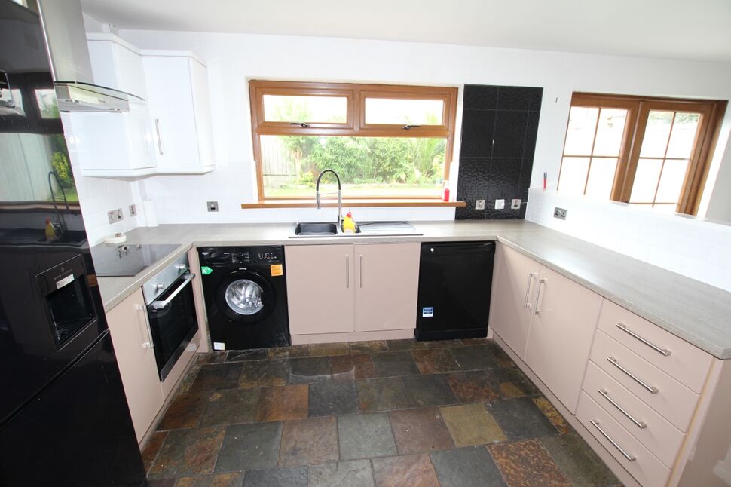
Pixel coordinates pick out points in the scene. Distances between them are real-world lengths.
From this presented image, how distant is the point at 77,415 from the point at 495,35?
3042mm

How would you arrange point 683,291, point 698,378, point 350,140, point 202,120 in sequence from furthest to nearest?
point 350,140, point 202,120, point 683,291, point 698,378

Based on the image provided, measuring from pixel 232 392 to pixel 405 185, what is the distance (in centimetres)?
210

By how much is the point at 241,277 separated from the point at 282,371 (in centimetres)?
70

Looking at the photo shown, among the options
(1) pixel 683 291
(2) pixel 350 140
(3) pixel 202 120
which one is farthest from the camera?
(2) pixel 350 140

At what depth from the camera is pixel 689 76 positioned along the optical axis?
9.66 ft

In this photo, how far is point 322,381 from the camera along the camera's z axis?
218 cm

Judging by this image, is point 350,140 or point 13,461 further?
point 350,140

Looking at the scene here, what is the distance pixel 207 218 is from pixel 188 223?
0.52ft

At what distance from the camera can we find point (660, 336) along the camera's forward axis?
4.23ft

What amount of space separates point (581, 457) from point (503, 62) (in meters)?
2.75

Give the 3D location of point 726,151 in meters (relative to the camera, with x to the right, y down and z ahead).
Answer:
(3.44, -0.87, 3.18)

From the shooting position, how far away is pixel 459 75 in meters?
2.69

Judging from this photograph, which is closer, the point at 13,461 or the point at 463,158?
the point at 13,461

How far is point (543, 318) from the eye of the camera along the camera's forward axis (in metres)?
1.97

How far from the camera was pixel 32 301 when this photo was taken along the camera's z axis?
0.86m

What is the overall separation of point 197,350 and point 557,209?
293 centimetres

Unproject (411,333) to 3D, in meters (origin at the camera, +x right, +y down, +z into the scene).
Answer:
(0.37, 0.71, 2.65)

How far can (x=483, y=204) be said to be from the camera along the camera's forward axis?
3002mm

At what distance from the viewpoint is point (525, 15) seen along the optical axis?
2035 millimetres

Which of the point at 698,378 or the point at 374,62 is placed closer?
the point at 698,378

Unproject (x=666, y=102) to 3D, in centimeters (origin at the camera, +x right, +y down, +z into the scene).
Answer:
(278, -131, 309)

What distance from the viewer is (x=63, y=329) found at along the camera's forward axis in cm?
101
